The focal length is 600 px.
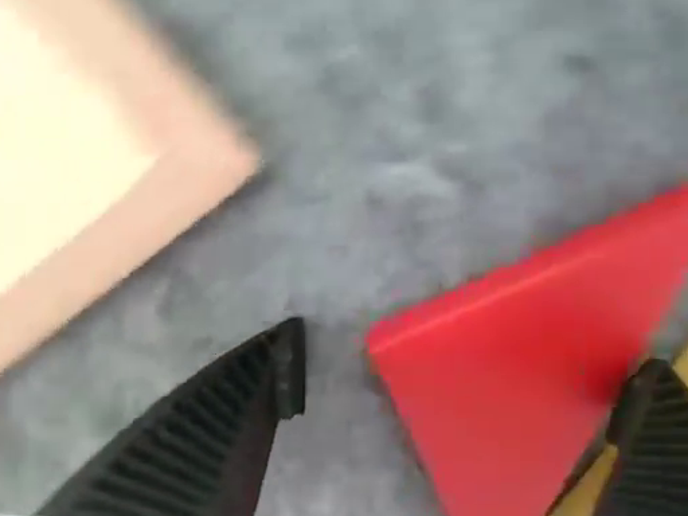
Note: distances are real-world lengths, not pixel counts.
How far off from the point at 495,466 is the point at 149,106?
10.0 centimetres

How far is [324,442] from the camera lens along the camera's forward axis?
12.7 centimetres

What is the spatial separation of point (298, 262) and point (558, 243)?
49mm

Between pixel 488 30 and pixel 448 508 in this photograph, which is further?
pixel 448 508

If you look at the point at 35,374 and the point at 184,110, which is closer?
the point at 184,110

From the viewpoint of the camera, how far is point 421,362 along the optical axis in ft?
0.39

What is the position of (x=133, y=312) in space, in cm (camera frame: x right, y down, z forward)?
(-4.0, 1.0, 11.5)

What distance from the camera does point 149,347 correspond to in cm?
11.7

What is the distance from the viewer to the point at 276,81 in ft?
0.33

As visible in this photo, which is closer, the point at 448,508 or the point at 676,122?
the point at 676,122

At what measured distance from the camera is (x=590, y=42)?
10.0 centimetres

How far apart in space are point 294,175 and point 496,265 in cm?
4.3

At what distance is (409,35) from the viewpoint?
0.10 meters

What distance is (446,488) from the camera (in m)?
0.13

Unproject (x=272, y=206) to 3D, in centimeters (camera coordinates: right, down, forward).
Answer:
(-1.3, -0.9, 10.7)

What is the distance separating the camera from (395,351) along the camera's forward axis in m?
0.12

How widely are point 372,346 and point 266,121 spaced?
47 millimetres
